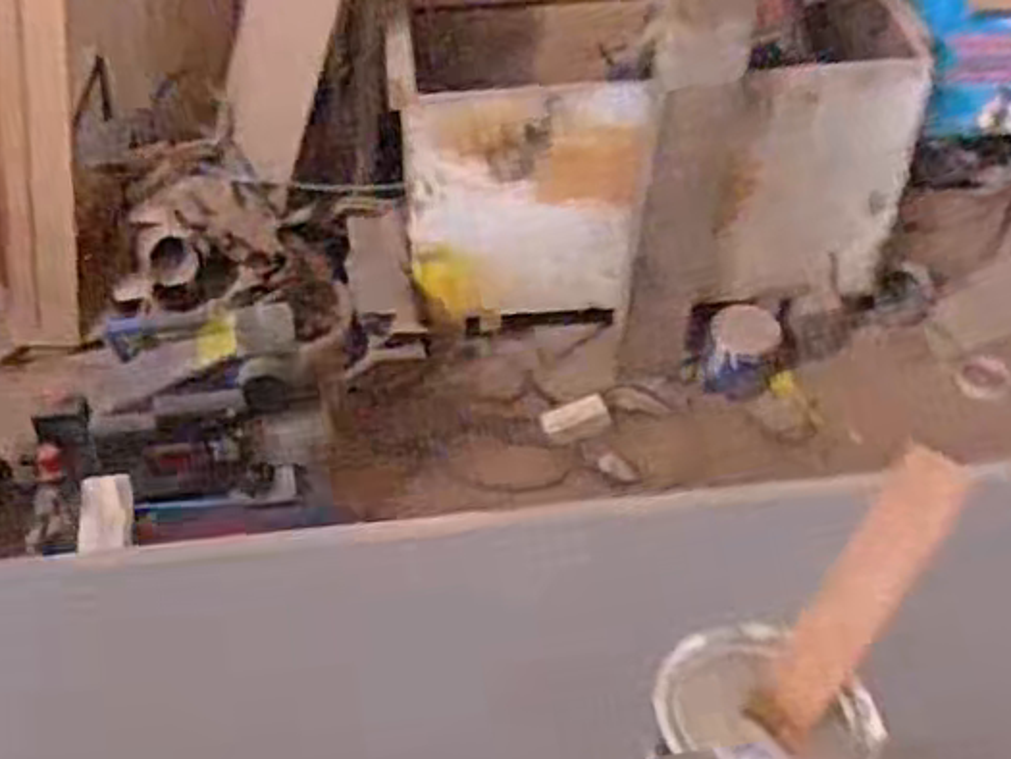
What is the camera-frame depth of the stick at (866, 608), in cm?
63.0
